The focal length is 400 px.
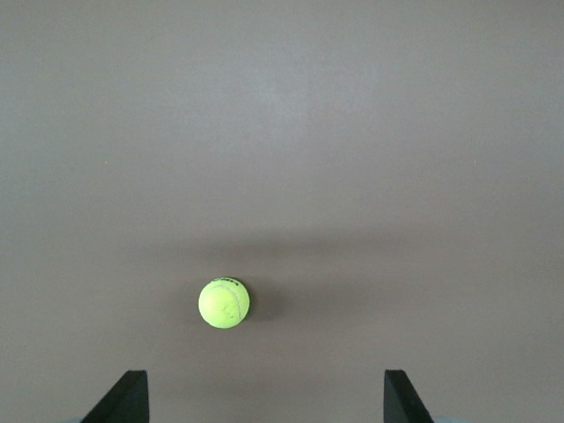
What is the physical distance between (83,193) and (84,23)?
0.704 ft

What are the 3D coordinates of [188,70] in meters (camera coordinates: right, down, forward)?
(-0.118, -0.178, 0.518)

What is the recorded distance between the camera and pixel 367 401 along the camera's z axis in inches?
22.99

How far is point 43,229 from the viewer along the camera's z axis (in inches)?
21.74

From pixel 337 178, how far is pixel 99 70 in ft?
1.10

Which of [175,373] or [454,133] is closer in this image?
[454,133]

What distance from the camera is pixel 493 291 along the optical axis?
1.828 ft

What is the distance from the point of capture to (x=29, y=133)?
0.53m

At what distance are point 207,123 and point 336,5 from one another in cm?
21.8

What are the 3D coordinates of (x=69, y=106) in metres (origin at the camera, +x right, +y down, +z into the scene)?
(-0.273, -0.136, 0.527)

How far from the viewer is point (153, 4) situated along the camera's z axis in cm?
50.7

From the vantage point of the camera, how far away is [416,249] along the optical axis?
1.804ft

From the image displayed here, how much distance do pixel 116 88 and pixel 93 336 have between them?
1.135 ft

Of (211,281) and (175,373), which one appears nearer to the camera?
(211,281)

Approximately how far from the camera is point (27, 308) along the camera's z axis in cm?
56.9

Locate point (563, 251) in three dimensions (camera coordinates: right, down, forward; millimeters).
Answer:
(397, 57, 548)

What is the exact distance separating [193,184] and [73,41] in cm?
22.9

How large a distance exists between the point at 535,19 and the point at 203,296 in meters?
0.55

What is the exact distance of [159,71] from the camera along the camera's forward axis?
51.8cm

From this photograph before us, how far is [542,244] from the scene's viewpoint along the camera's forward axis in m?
0.55
